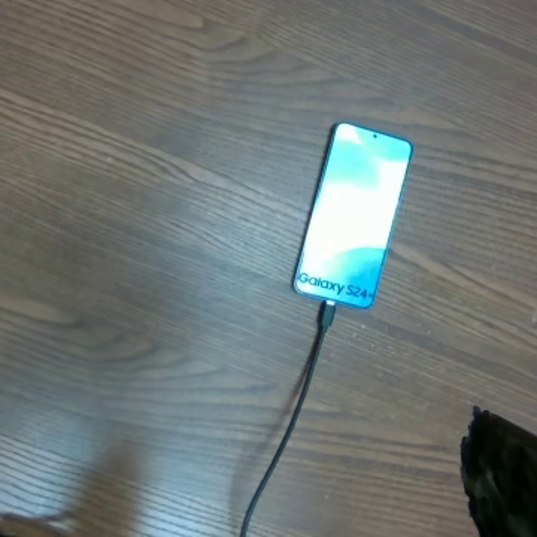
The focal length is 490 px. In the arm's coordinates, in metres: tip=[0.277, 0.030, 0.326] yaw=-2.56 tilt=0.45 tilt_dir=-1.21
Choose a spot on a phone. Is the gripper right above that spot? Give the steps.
Phone: at (370, 155)
Where the gripper would land: (161, 300)
Offset right in the picture ≈ 0.184 m
Offset up in the picture ≈ 0.130 m
Picture right, in the arm's axes = (cos(yaw), sin(yaw)) = (cos(-2.56), sin(-2.56)) = (-0.836, -0.549)
Picture up, in the arm's axes = (-sin(yaw), cos(yaw)) = (0.549, -0.836)
Move = offset right · picture right + offset up · picture up = 0.184 · (-0.836, -0.549) + 0.130 · (0.549, -0.836) = (-0.082, -0.210) m
Goal = tip + move = (0.277, 0.030) + (-0.082, -0.210) = (0.195, -0.180) m
Distance to move = √((-0.082)² + (-0.210)²) = 0.225 m
Lined up (within 0.02 m)? 0.225 ≥ 0.02, so no
